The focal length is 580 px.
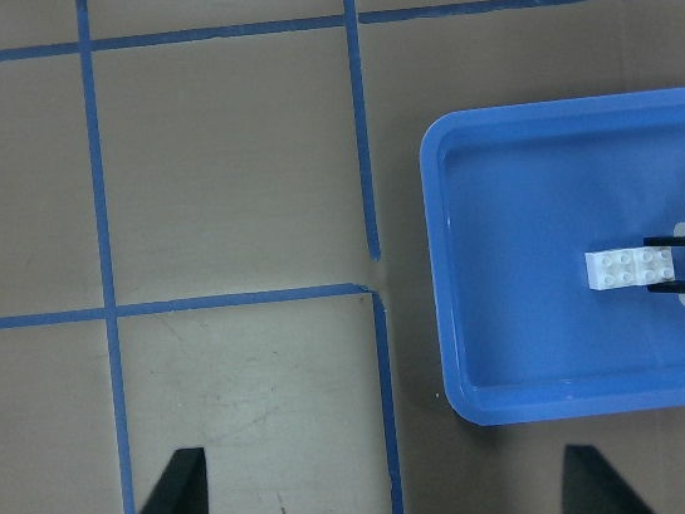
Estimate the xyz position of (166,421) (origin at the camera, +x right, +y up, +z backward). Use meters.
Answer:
(-0.158, -0.148, -0.528)

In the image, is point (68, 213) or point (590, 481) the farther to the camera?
point (68, 213)

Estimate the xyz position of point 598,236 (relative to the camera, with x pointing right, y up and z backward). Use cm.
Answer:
(22.9, 1.8, -51.8)

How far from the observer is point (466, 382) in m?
0.519

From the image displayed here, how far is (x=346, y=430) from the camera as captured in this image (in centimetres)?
52.6

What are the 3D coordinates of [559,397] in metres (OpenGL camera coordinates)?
(0.187, -0.121, -0.502)

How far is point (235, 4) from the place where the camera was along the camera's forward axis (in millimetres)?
517

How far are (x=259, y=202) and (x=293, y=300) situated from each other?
0.093 meters

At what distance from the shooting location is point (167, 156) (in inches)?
20.53

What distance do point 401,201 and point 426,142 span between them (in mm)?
59

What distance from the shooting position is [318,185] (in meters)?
0.521

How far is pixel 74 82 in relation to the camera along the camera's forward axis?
1.707ft

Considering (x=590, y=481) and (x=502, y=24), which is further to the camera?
(x=502, y=24)

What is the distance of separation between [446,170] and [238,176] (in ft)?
0.614

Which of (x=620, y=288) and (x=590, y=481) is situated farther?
(x=620, y=288)

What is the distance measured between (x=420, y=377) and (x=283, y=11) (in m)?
0.351

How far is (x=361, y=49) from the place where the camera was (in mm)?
517

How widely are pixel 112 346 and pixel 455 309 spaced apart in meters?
0.310

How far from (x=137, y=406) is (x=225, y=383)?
8.2 cm

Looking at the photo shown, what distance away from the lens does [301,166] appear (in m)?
0.520

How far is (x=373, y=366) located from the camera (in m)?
0.524
